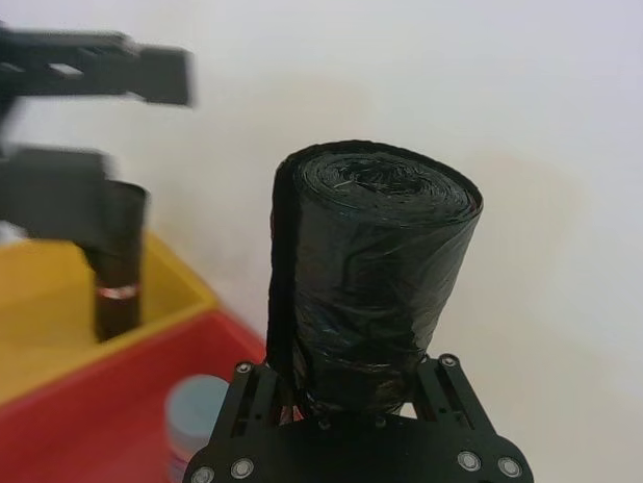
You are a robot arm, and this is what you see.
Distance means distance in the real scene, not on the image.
Point <489, 21> and point <632, 85> sit about 0.071 m from each other.
Of point <619, 450> and point <85, 360>, the lower depth value goes to point <619, 450>.
Out of point <236, 20> and point <489, 21>, the one further from the camera is point <236, 20>.
The depth of point <632, 85> is 0.172 m.
In camera coordinates, point <71, 407> has a depth of 0.309 m.
